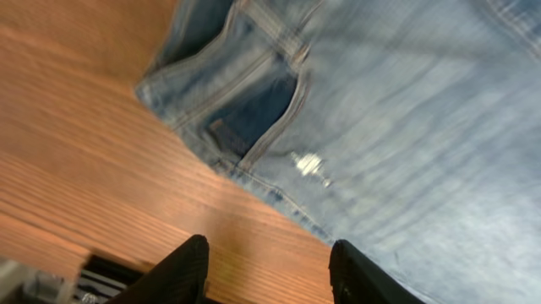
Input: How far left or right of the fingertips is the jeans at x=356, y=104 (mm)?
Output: From here, 65 millimeters to the right.
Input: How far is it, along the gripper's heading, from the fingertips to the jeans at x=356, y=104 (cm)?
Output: About 13.3 centimeters.
